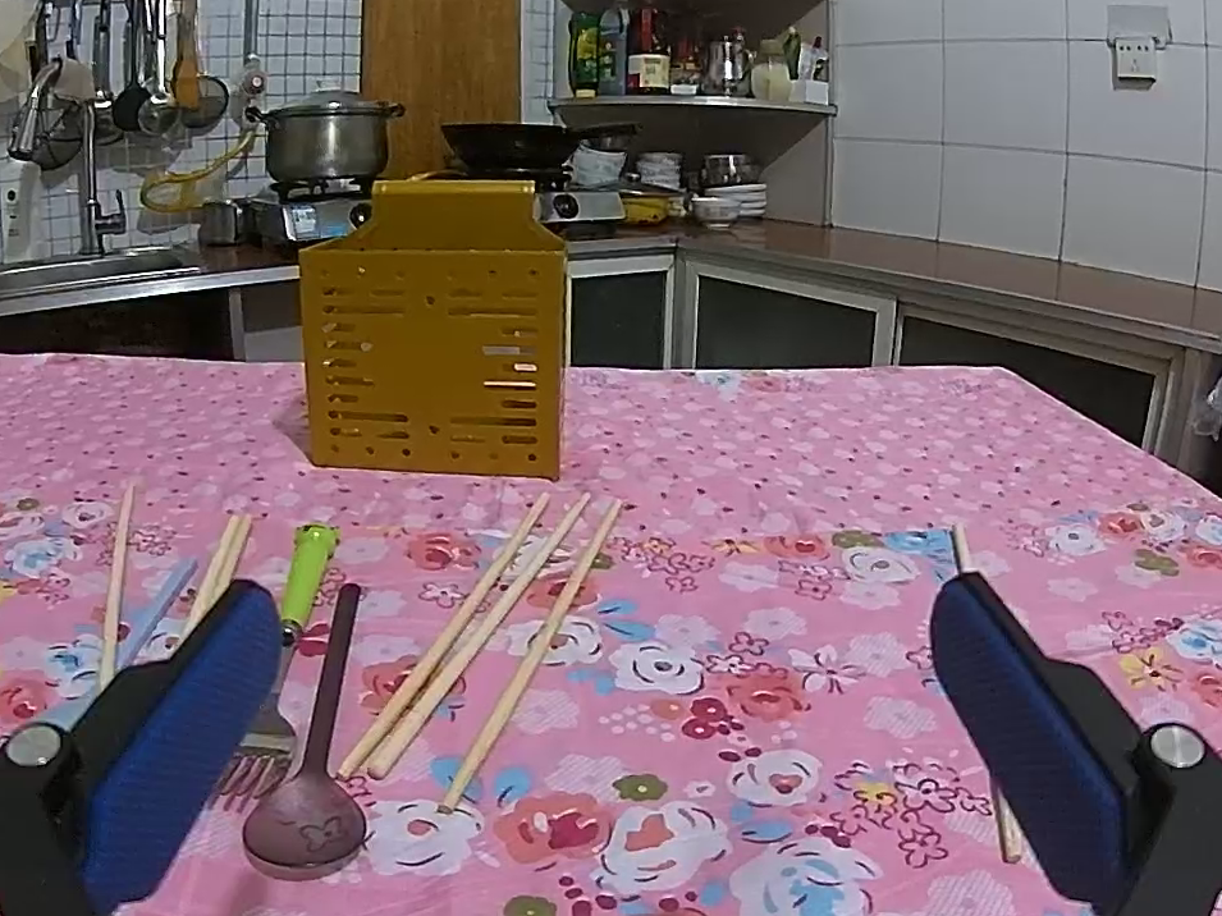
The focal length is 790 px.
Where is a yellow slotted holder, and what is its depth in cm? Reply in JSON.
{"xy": [431, 314], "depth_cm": 43.3}
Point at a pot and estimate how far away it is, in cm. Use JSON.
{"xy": [332, 134], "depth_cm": 136.6}
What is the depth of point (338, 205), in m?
1.303
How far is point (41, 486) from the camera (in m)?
0.378
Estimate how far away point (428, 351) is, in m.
0.438
